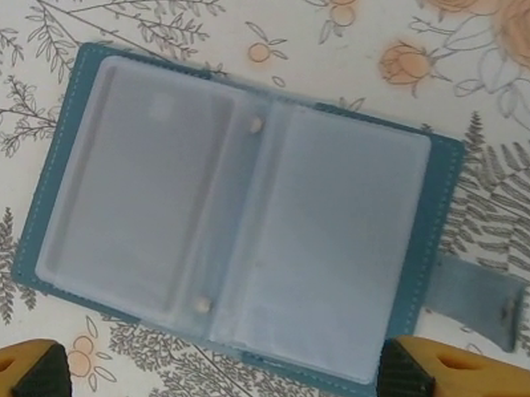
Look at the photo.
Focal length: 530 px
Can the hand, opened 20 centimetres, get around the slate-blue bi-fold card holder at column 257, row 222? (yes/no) Yes
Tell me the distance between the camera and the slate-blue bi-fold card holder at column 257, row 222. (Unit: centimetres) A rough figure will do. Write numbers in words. Twenty centimetres
